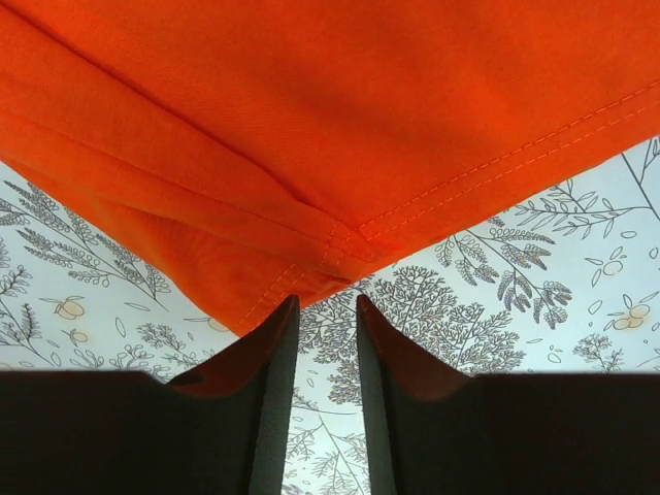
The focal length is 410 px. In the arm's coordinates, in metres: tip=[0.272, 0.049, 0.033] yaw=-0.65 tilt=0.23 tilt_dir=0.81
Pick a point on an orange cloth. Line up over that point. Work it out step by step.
Orange cloth: pixel (273, 149)
Where the gripper would land: (326, 280)
Gap right in the image ≈ -0.016 m
Gap up in the image ≈ 0.053 m
Image right, in the arm's axes = (cos(yaw), sin(yaw)) = (cos(-0.65), sin(-0.65)) = (0.796, -0.605)
Image up, in the arm's axes = (-sin(yaw), cos(yaw)) = (0.605, 0.796)
Move = gap right * image right + gap up * image up = -0.016 * (0.796, -0.605) + 0.053 * (0.605, 0.796) = (0.019, 0.052) m
Goal = tip + move = (0.272, 0.049) + (0.019, 0.052) = (0.291, 0.101) m
Distance to move = sqrt(0.019^2 + 0.052^2) = 0.055 m
Lined up already (within 0.02 m)? 0.055 >= 0.02, so no
